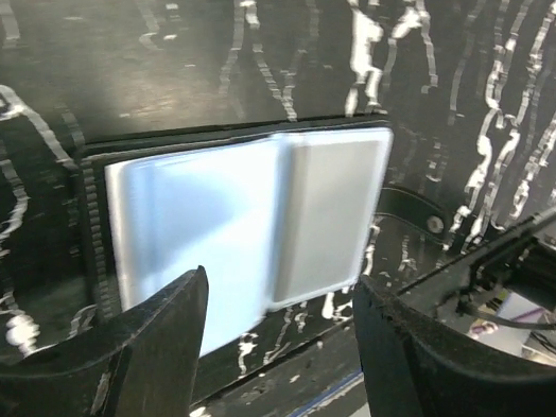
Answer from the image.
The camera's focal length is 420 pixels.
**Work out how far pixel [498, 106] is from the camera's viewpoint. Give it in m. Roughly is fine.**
0.30 metres

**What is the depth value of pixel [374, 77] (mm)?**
207 millimetres

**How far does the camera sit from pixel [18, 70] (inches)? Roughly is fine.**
5 inches

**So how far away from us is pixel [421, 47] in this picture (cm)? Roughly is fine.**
22 centimetres

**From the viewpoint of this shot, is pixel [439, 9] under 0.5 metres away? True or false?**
true

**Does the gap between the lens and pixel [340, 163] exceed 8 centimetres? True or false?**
true

